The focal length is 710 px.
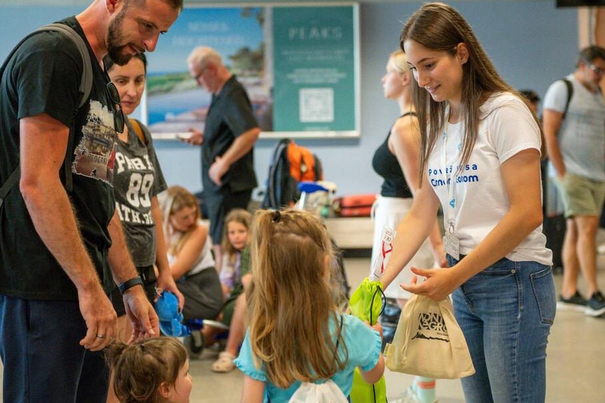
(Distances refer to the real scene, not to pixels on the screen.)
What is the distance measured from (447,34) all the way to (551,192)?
22.5 ft

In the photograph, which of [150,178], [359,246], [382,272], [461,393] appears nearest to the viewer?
[382,272]

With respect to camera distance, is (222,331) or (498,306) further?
(222,331)

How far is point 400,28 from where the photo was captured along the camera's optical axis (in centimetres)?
869

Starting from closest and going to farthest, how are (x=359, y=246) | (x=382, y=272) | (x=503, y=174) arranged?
1. (x=503, y=174)
2. (x=382, y=272)
3. (x=359, y=246)

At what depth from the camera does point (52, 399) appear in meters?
1.65

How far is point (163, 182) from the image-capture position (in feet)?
9.36

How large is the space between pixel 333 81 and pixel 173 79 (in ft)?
6.37

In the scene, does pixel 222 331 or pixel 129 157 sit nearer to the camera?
pixel 129 157

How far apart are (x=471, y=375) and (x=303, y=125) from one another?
6844 mm

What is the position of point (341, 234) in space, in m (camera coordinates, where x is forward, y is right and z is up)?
(8.04, 0.45, -0.37)

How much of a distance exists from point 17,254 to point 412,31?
1.13 meters

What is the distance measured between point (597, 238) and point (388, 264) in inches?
297

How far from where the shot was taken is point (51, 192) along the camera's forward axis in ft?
5.09

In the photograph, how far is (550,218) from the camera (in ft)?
22.5

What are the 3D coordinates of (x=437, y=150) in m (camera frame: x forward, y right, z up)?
(1.99, 0.38, 0.14)

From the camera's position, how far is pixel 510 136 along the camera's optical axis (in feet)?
5.76

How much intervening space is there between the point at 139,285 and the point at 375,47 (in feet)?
23.5

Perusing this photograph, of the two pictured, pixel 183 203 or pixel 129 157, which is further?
pixel 183 203

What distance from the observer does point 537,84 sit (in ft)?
29.0

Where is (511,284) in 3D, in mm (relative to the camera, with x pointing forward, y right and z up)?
(1817, 536, -212)

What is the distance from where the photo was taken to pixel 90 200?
175 centimetres

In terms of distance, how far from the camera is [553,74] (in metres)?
8.85
